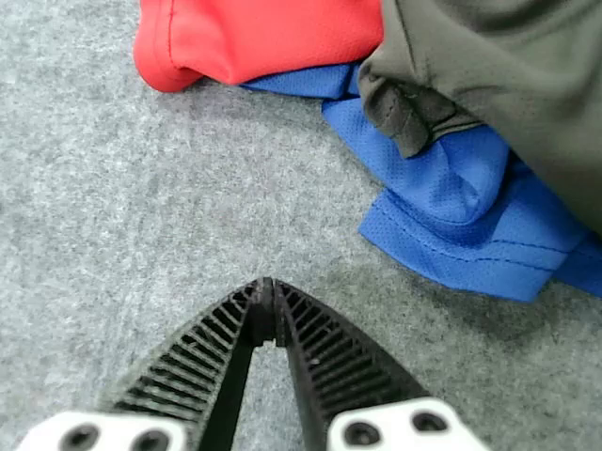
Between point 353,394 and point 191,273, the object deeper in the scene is point 191,273.
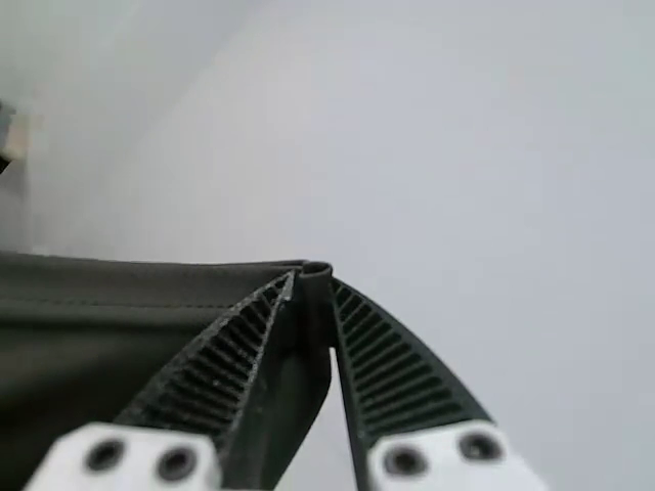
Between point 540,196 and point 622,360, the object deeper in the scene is point 540,196.
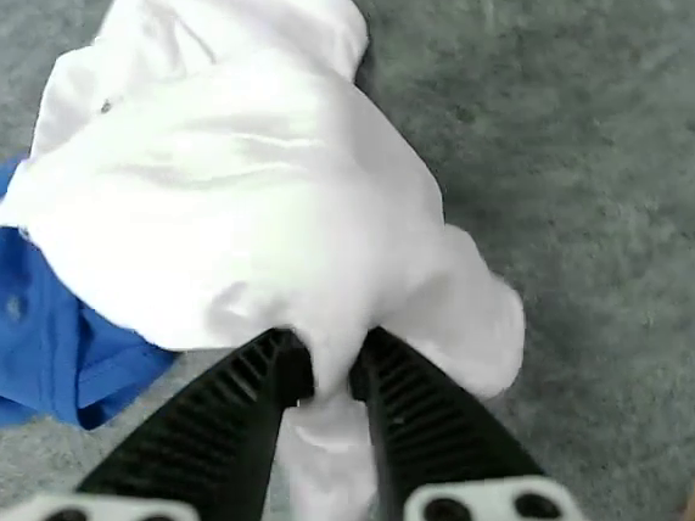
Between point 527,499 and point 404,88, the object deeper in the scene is point 404,88.
